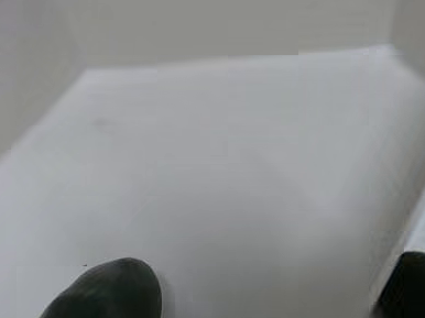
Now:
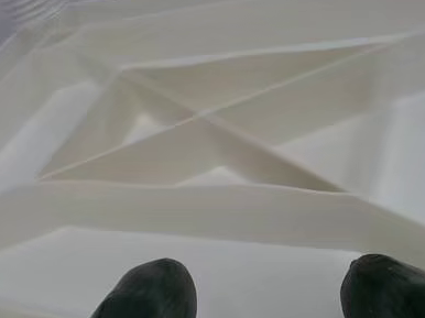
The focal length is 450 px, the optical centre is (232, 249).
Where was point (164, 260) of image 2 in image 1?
on the gripper
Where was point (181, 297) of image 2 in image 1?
on the gripper
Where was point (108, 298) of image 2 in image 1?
on the gripper
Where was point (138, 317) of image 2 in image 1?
on the gripper
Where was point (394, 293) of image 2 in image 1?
on the gripper
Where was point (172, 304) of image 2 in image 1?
on the gripper
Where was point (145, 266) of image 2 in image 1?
on the gripper
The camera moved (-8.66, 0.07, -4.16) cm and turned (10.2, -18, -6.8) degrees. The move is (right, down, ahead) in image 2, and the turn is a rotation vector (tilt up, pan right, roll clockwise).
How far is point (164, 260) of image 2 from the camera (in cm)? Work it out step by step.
Match in image 1: it moves with the camera, so can't triangulate
Depth ≈ 9.6 cm
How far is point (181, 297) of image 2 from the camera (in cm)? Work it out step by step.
Match in image 1: it moves with the camera, so can't triangulate
Depth ≈ 8.7 cm
